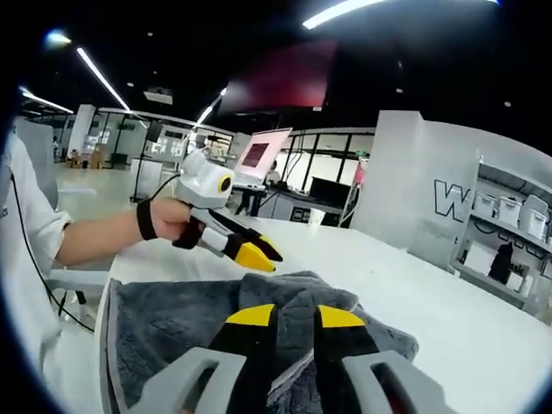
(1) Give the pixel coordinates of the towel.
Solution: x=171, y=324
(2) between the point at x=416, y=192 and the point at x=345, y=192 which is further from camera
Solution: The point at x=345, y=192.
